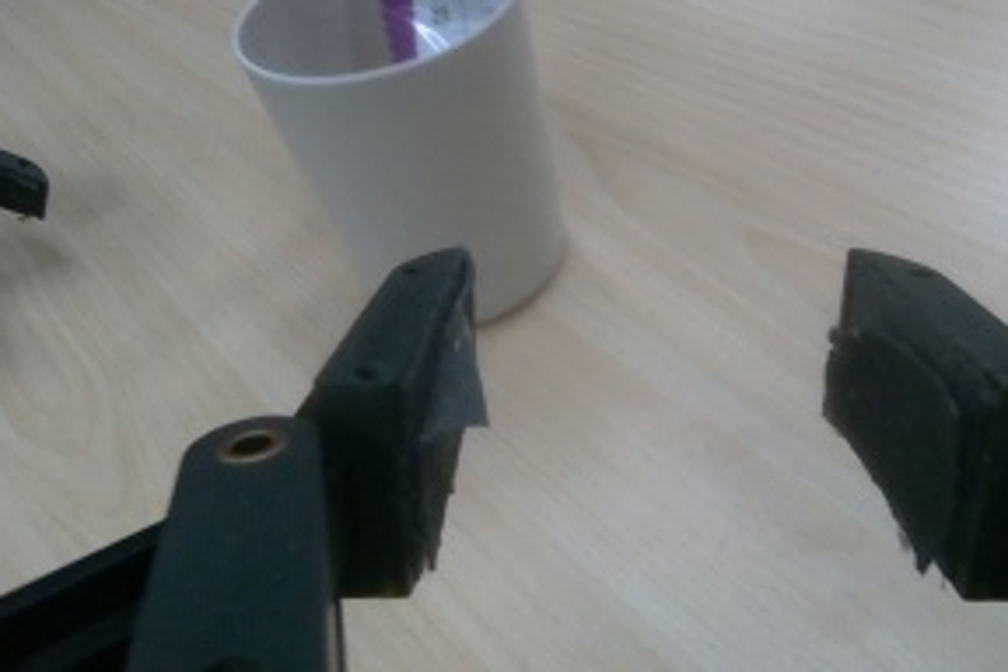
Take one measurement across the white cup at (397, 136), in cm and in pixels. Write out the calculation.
Actual size ≈ 6.7 cm
Edge pixels: (295, 155), (543, 110)
Size in pixels = √((543 - 295)² + (155 - 110)²) = 252 px
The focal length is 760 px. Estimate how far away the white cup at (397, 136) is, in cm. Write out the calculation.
Distance = focal length · actual size / size in pixels = 760 · 6.7 / 252 = 20.2 cm
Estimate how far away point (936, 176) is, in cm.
26.2
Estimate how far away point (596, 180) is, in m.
0.285
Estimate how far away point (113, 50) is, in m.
0.418
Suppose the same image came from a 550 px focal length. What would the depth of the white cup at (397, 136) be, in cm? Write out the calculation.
Distance = focal length · actual size / size in pixels = 550 · 6.7 / 252 = 14.6 cm
